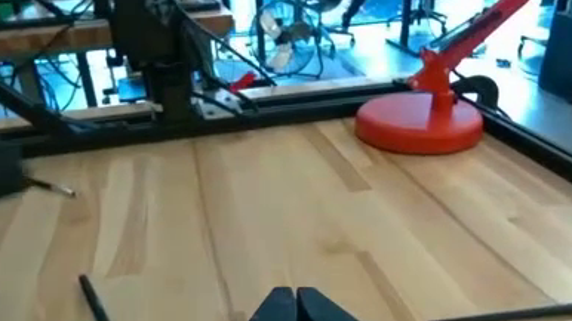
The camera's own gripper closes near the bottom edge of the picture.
Question: Figure out the distance from the fingertips to the thin dark brush handle near (571, 308). (Unit: millimeters) A rough figure will do. Answer in a sentence.
Answer: The distance separating the thin dark brush handle near (571, 308) from the fingertips is 286 mm.

